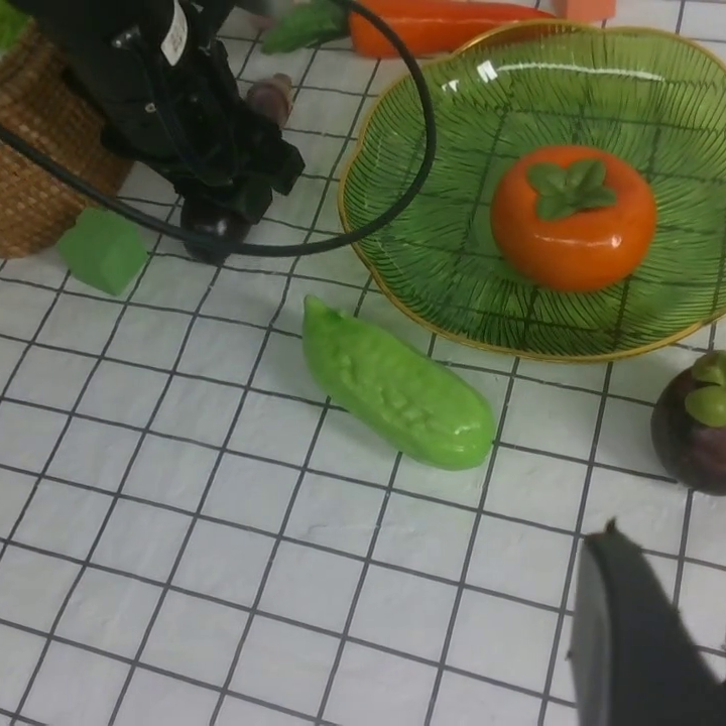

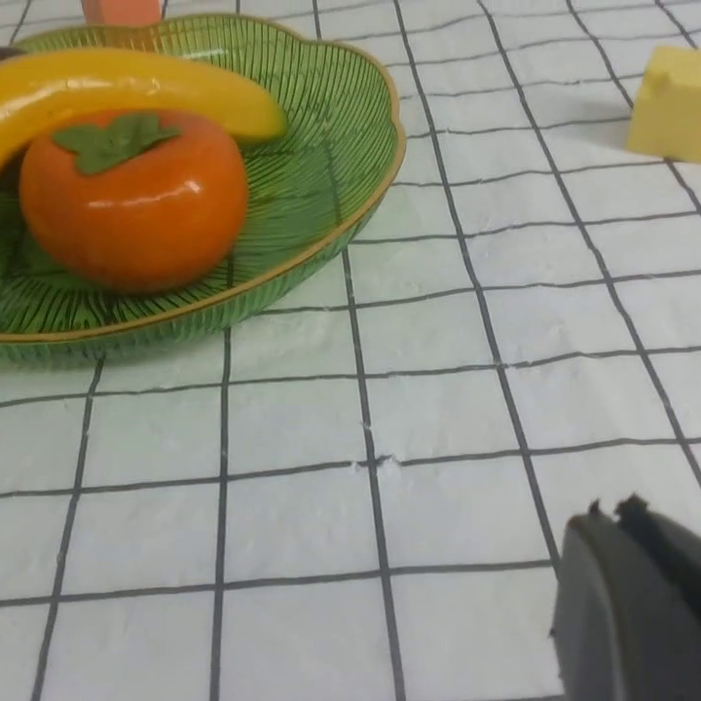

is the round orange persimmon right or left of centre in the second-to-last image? Right
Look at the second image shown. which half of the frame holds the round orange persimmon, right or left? Left
